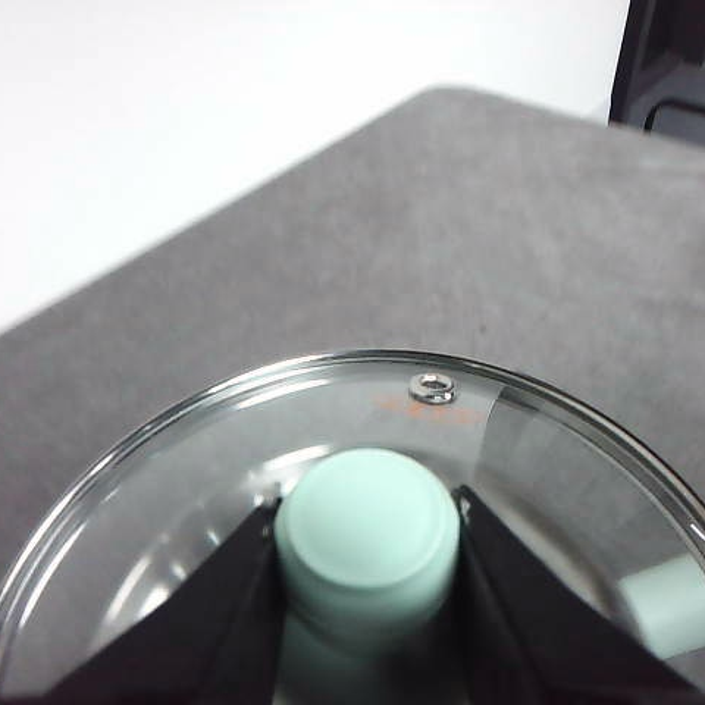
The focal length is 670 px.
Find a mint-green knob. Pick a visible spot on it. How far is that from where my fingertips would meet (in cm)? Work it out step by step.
Where the fingertips would meet: at (373, 513), depth: about 12.3 cm
Mint-green knob: at (367, 522), depth: about 10.4 cm
Forward = object depth - fingertip depth = 10.4 - 12.3 = -1.9 cm
Right of the fingertips: about -0.1 cm
Down from the fingertips: about -0.3 cm
Total distance = sqrt(forward^2 + right^2 + down^2) = sqrt((-1.9)^2 + (-0.1)^2 + (-0.3)^2) = 1.9 cm
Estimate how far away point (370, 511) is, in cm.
10.6
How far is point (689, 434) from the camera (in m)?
0.418
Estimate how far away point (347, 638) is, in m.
0.103
